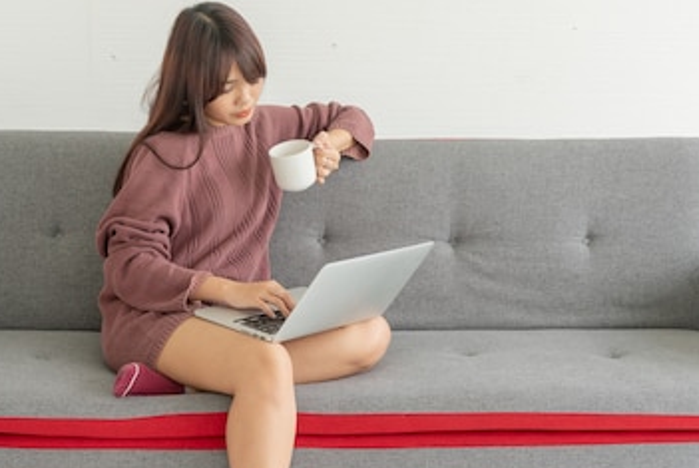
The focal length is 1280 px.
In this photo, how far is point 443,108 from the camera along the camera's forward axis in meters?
3.29

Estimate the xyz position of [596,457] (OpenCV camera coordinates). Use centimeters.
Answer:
(45, 40, 229)

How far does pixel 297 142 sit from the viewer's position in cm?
244

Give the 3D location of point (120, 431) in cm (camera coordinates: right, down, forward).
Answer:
(-41, 35, 227)

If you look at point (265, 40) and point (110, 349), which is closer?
point (110, 349)

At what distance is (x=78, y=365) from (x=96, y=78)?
3.34 ft

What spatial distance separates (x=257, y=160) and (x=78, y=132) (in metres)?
0.47

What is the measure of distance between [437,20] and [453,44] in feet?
0.24

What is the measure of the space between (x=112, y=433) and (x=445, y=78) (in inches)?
56.0

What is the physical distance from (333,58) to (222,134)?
0.74 m

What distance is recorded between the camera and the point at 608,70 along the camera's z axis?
3283 mm

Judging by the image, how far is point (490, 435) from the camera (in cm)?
230

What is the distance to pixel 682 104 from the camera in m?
3.31

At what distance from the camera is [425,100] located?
10.8ft

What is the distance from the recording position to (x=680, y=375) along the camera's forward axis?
2.36 meters

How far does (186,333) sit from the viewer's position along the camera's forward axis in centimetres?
237

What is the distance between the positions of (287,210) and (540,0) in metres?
0.95

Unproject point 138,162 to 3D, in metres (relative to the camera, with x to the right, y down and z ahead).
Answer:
(-0.42, -0.14, 2.53)

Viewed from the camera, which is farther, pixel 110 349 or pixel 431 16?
pixel 431 16

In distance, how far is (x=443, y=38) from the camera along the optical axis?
326 cm

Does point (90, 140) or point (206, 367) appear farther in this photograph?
point (90, 140)
